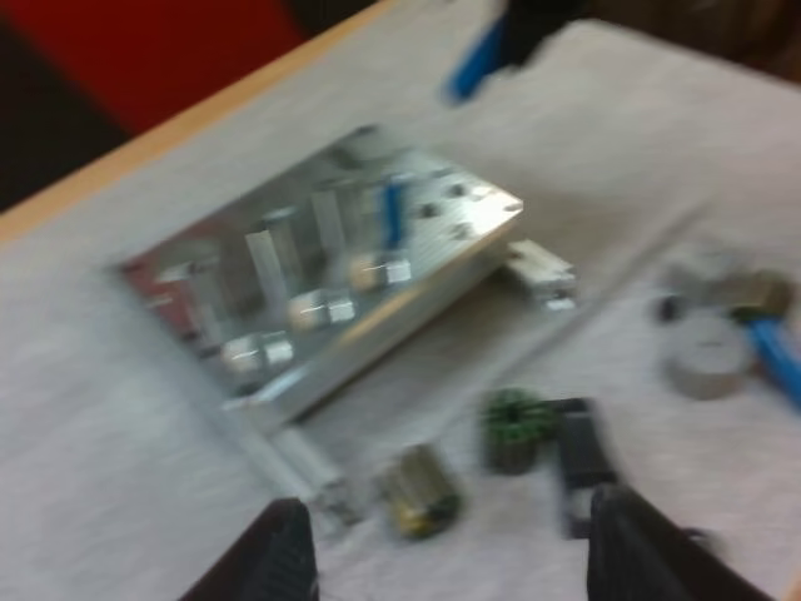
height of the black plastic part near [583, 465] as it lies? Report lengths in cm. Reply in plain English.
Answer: Its top is 1.5 cm up.
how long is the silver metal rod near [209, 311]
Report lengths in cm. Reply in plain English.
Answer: That's around 5.2 cm.
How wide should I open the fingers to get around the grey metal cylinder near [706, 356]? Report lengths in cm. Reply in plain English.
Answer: I'd say 5.4 cm.
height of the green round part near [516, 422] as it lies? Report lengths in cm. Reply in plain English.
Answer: Its top is 3.9 cm up.
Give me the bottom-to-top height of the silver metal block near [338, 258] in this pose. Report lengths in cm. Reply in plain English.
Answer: It stands 9.3 cm high.
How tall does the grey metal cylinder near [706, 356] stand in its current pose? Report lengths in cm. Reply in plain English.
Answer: Its top is 2.8 cm up.
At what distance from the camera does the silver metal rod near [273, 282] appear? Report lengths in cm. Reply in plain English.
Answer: Around 52.0 cm.
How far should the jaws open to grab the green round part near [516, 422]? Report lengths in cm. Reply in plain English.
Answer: About 4.5 cm, judging by the image.
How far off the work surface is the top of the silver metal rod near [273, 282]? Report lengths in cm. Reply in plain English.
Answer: It reaches 9.1 cm.
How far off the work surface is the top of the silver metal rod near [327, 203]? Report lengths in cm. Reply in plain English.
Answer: Its top is 5.6 cm up.
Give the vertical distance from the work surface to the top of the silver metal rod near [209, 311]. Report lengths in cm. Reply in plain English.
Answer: It reaches 9.4 cm.
